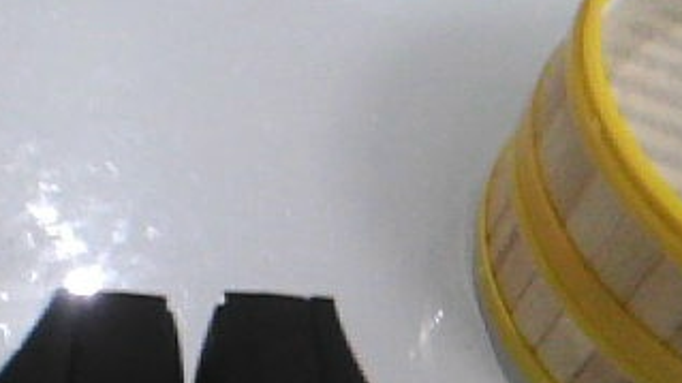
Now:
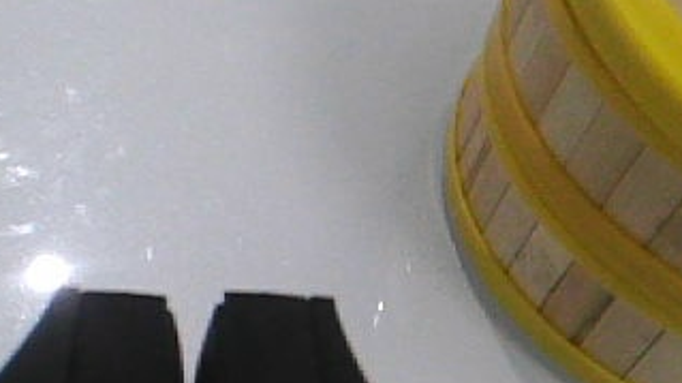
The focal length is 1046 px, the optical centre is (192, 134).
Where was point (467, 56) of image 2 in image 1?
[498, 134]
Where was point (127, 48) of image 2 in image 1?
[174, 124]
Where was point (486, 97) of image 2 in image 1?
[516, 187]
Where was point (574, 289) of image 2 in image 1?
[598, 376]
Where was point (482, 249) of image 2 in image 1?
[511, 329]
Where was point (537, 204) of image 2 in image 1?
[564, 295]
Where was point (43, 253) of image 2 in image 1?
hidden
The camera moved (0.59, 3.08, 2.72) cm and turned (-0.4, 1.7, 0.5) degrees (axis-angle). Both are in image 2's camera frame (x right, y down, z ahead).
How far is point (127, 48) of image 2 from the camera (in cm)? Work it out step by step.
In image 1: (174, 124)
Lens distortion: small
With the camera's turn undone = (174, 124) rotated by (0.4, -1.7, -0.5) degrees = (143, 117)
Parallax in y = 117 − 48 = 69 px
Pixels from centre = 117 − 134 = -17 px
Depth = (focal length × move down − pixels from centre × move ahead) ÷ parallax = (1046 × 3.08 − (-17) × 2.72) ÷ 69 = (3221.68 − (-46.24)) ÷ 69 = 3267.92 ÷ 69 = 47.4 cm
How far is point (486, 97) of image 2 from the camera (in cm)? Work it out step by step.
In image 1: (516, 187)
Lens distortion: small
With the camera's turn undone = (516, 187) rotated by (0.4, -1.7, -0.5) degrees = (483, 177)
Parallax in y = 177 − 97 = 80 px
Pixels from centre = 177 − 134 = 43 px
Depth = (focal length × move down − pixels from centre × move ahead) ÷ parallax = (1046 × 3.08 − 43 × 2.72) ÷ 80 = (3221.68 − 116.96) ÷ 80 = 3104.72 ÷ 80 = 38.8 cm
